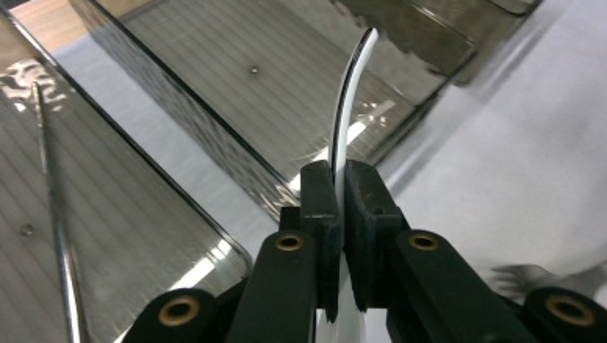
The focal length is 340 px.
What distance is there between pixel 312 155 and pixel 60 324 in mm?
181

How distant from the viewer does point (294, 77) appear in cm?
27.8

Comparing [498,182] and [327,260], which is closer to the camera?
[327,260]

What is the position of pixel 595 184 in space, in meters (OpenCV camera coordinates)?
(0.226, 0.010, 0.257)

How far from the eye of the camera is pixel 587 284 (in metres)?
0.21

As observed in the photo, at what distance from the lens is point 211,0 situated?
311 mm

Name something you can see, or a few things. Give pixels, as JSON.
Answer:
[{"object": "spoon", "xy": [349, 94]}]

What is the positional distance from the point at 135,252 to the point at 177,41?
0.18 m

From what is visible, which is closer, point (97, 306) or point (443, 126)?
point (97, 306)

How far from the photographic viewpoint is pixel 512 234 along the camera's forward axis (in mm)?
235

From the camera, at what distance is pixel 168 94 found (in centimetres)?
21.6

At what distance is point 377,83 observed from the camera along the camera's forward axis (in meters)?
0.28

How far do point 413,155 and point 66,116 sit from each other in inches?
10.15

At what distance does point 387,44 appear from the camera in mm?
256

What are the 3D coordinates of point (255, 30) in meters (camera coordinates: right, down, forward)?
(-0.042, -0.125, 0.298)

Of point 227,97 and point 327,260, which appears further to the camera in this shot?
point 227,97

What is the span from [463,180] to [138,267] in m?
0.23

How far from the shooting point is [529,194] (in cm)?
24.9
